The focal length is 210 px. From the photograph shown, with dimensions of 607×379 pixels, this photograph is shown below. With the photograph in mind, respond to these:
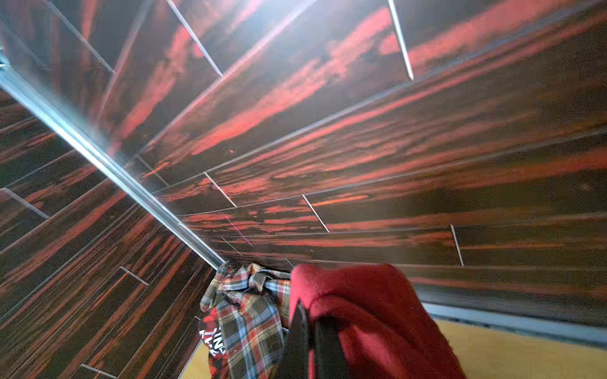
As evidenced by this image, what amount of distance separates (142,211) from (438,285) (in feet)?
3.066

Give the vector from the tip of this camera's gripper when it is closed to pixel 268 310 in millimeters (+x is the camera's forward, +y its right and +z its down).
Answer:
(570, -115, 314)

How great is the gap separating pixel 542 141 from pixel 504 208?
0.321 feet

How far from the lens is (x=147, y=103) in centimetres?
40.4

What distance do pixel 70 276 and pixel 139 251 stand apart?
0.167m

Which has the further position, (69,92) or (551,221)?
(69,92)

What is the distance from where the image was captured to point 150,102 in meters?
0.399

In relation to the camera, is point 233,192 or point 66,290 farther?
point 66,290

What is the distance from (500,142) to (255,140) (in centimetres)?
32.2

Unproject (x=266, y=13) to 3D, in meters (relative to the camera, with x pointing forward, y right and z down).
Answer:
(0.228, -0.042, -0.174)

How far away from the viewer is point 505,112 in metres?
0.208

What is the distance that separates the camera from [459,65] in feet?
0.648

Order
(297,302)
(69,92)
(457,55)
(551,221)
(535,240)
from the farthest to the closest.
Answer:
(69,92), (535,240), (551,221), (457,55), (297,302)

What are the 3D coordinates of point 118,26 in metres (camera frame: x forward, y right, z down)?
(0.312, -0.276, -0.220)

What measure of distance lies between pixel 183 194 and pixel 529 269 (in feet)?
2.521

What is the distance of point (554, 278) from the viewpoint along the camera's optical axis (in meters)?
0.321

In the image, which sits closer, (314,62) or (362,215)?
(314,62)

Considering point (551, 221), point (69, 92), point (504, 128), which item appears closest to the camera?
point (504, 128)

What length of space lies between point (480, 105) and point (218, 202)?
55.1cm

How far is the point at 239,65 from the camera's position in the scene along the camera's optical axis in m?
0.279

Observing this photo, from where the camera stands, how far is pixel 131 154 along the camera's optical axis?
1.900 ft

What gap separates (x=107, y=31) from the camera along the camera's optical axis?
1.070 ft

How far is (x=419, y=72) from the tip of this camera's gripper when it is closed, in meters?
0.227

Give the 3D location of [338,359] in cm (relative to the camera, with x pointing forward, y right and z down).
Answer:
(6.4, 1.0, 4.9)

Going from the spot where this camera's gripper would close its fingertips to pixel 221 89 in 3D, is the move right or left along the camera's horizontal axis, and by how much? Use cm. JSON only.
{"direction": "left", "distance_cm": 12.5}

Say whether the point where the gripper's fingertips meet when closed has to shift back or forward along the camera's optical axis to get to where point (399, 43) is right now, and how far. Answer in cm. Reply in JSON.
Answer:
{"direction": "forward", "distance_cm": 10.9}

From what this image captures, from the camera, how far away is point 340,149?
30.8 cm
